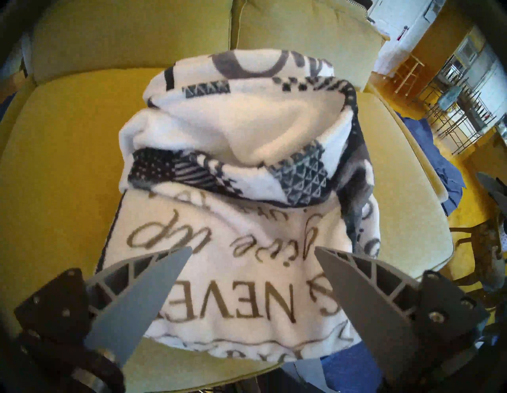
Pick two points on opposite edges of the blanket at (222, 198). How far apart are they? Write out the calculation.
True size ≈ 31.4 cm
Edges: (119, 182), (379, 224)
Size in the image = √((379 − 119)² + (224 − 182)²) = 263 px
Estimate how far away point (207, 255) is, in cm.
18.1
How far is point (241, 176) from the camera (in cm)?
17.4
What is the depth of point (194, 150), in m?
0.215
